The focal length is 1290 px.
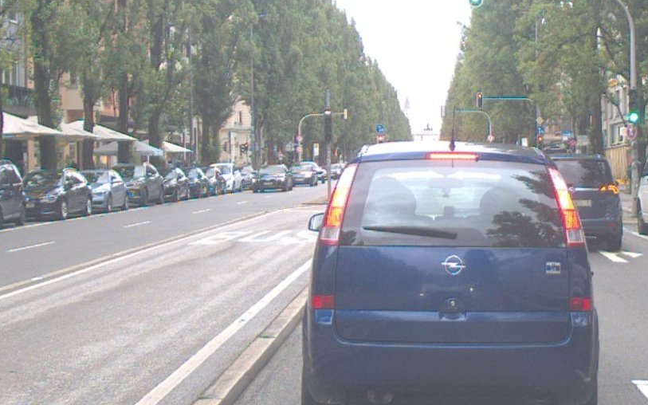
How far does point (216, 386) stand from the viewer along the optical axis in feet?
27.3

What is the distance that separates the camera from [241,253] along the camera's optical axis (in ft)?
65.2

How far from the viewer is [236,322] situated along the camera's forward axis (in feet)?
38.1

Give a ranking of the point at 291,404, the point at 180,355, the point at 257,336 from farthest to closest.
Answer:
the point at 257,336
the point at 180,355
the point at 291,404

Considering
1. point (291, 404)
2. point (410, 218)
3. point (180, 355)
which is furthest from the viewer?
point (180, 355)

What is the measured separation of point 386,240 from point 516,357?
92 centimetres

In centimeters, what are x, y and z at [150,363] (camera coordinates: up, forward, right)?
(-108, 924, -121)

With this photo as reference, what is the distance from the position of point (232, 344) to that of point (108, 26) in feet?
182

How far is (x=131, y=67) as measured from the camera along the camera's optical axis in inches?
2523

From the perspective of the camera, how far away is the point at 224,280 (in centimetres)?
1579

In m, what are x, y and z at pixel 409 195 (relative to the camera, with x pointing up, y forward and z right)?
(0.04, 7.46, 0.49)

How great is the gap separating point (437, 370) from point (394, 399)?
1.15 ft

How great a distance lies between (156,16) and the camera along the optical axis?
232 feet

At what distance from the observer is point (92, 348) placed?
10.1m

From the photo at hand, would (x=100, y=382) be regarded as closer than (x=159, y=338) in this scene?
Yes

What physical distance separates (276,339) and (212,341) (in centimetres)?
53

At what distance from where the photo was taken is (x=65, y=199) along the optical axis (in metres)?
39.0

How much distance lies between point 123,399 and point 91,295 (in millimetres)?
6446

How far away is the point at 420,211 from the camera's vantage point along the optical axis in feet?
26.6

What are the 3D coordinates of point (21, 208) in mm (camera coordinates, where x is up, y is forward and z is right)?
(-140, 35788, -8107)

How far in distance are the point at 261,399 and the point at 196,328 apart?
2.92 m

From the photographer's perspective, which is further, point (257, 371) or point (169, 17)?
point (169, 17)

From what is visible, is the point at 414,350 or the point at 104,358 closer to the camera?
the point at 414,350
